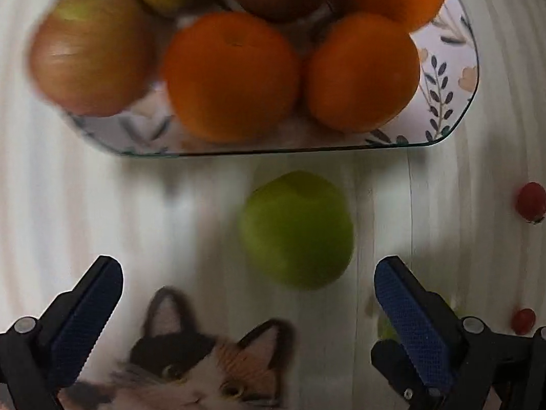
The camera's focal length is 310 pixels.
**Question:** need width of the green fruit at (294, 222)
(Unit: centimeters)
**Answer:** 4.9

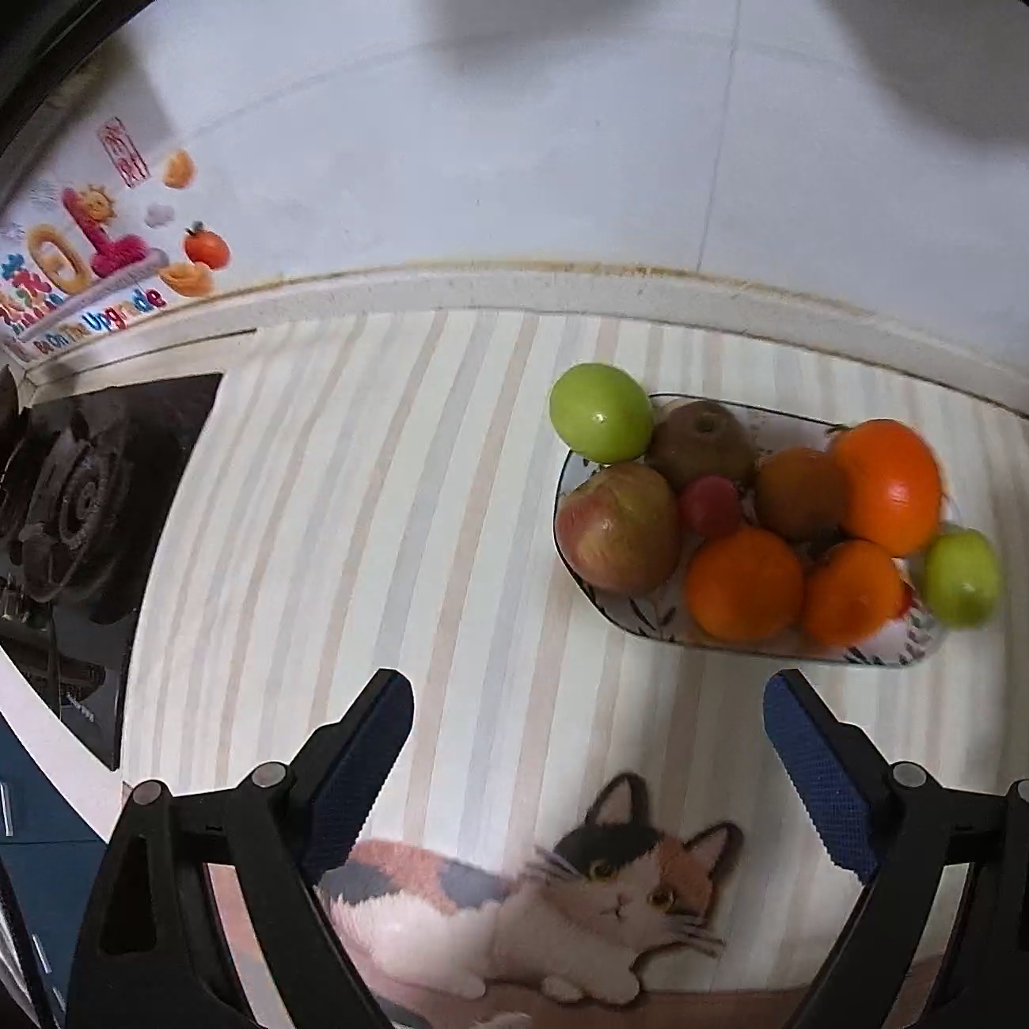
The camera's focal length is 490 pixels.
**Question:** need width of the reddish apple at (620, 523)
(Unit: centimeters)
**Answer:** 6.1

